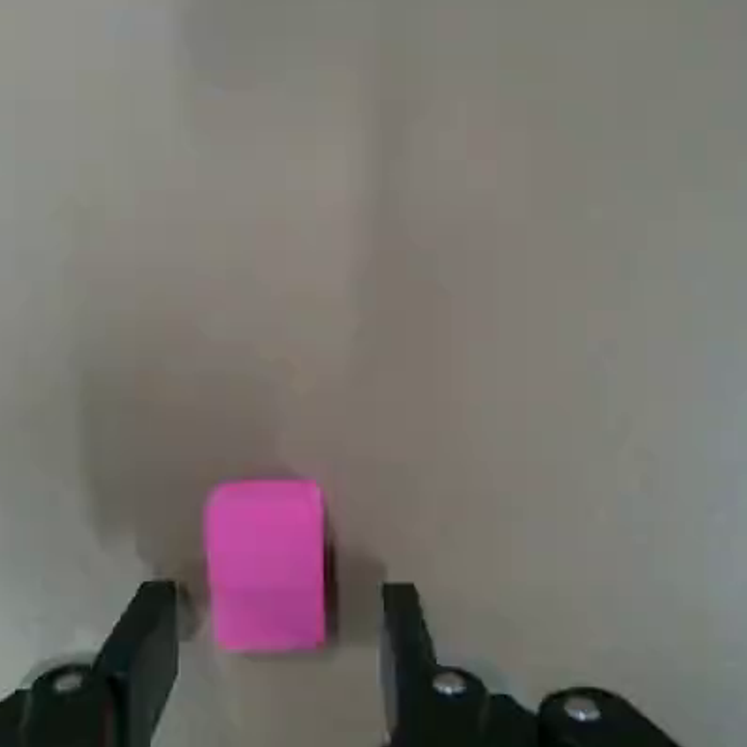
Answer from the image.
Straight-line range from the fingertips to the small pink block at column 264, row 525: 0.024 m.
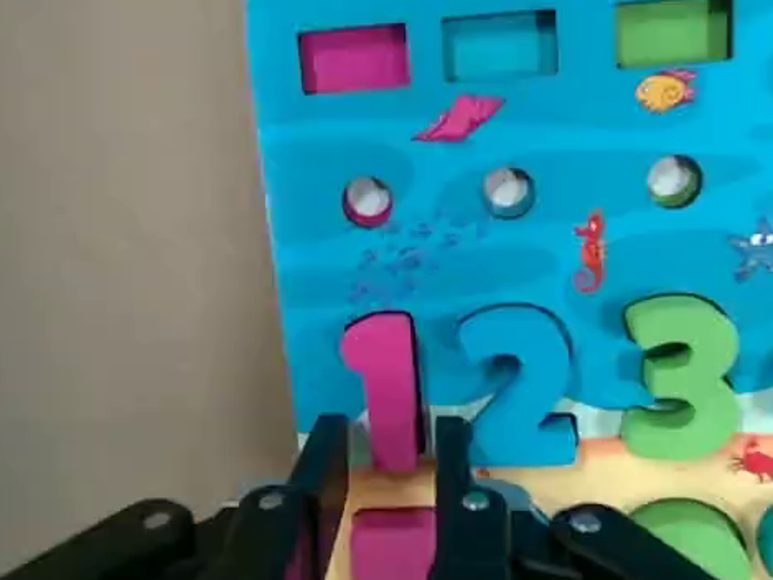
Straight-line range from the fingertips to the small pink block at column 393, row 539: 0.020 m.
